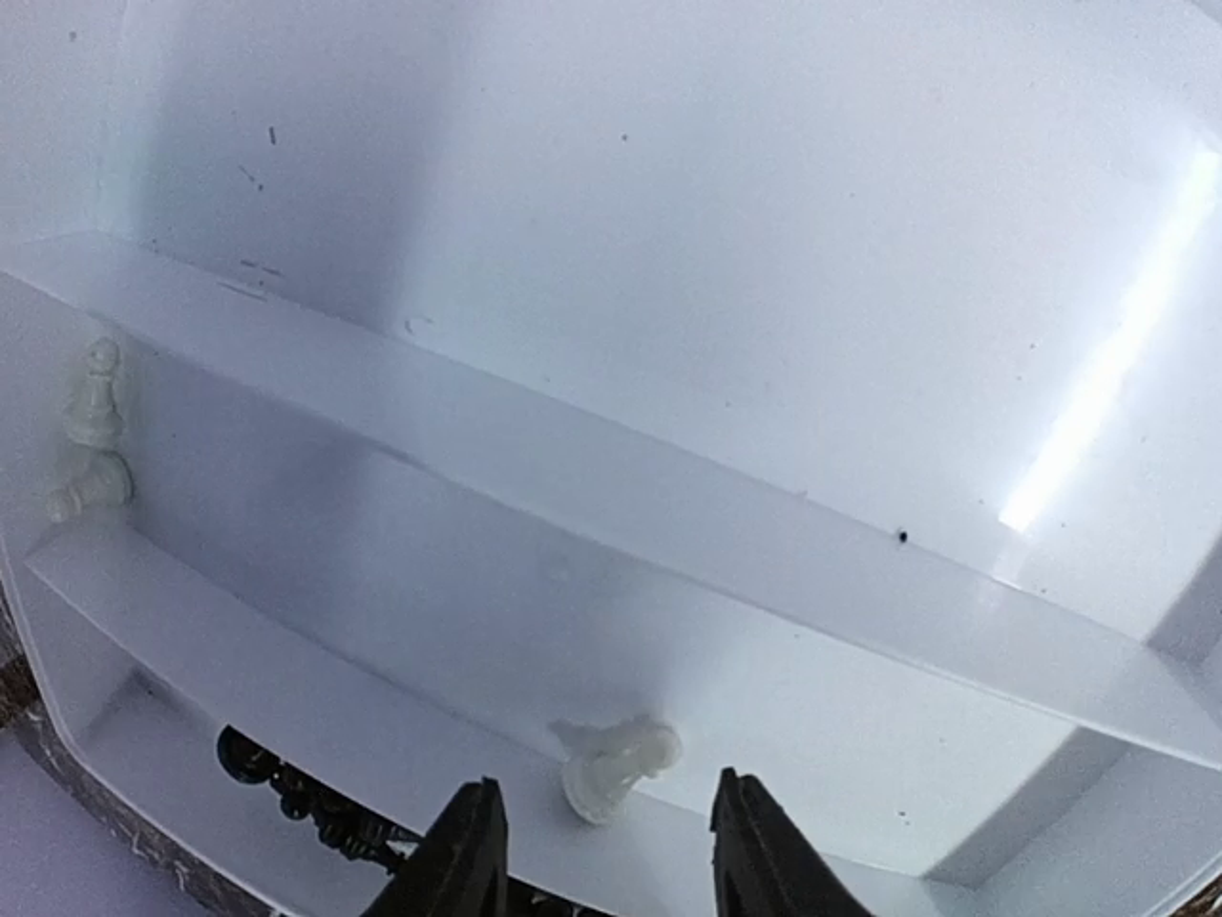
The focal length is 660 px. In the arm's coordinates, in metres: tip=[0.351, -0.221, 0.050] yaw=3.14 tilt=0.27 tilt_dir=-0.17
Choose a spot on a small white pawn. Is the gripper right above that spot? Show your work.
Small white pawn: pixel (642, 746)
Where the gripper would land: (650, 691)
Offset right in the image ≈ -0.001 m
Offset up in the image ≈ -0.013 m
Image right, in the arm's axes = (cos(yaw), sin(yaw)) = (cos(3.14), sin(3.14)) = (-1.000, 0.002)
Image up, in the arm's axes = (-sin(yaw), cos(yaw)) = (-0.002, -1.000)
Move = offset right * image right + offset up * image up = -0.001 * (-1.000, 0.002) + (-0.013) * (-0.002, -1.000) = (0.001, 0.013) m
New position = tip + move = (0.351, -0.221) + (0.001, 0.013) = (0.352, -0.208) m
Length of the move = sqrt(0.001^2 + 0.013^2) = 0.013 m
Lined up (within 0.02 m)? 0.013 < 0.02, so yes
